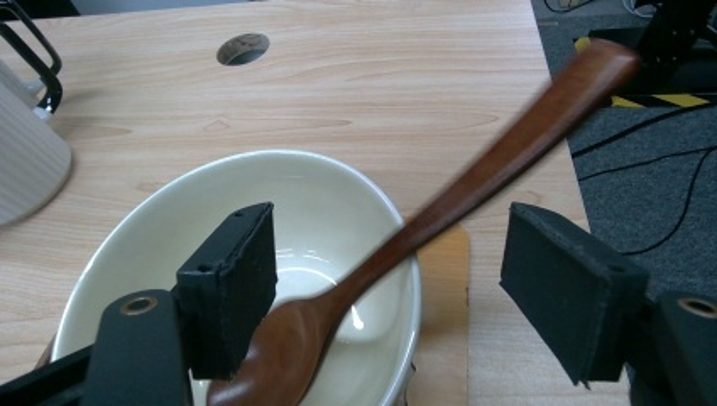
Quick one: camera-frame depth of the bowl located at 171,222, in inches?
About 6.0 inches.
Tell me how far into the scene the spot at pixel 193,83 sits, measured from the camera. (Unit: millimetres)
About 311 millimetres from the camera.
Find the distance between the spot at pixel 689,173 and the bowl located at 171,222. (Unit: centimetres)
Estimated: 112.1 centimetres.
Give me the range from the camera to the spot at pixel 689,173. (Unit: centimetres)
It's about 86.4 centimetres away.
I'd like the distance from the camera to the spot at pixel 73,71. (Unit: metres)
Looks like 0.351 metres.
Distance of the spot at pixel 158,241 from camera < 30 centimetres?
yes
